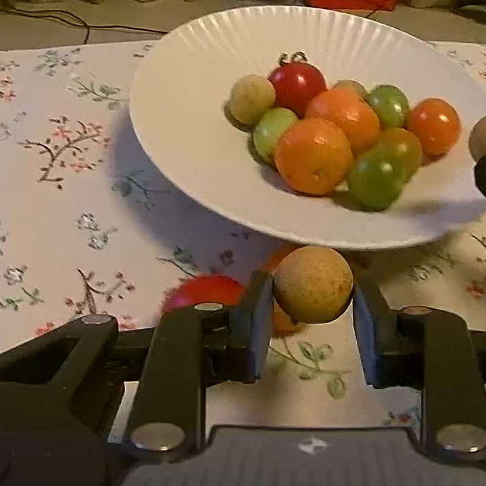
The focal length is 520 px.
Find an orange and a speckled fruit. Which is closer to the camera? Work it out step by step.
Orange: pixel (313, 157), depth ≈ 23.8 cm
Speckled fruit: pixel (313, 280), depth ≈ 14.3 cm
Compare the depths: 14.3 < 23.8
Closer to the camera: speckled fruit
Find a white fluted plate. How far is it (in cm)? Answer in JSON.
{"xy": [182, 85], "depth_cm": 27.9}
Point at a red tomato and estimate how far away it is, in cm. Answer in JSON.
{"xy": [298, 82], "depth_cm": 28.8}
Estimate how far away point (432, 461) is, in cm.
5.6
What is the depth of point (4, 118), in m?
0.285
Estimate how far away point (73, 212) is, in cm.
24.1
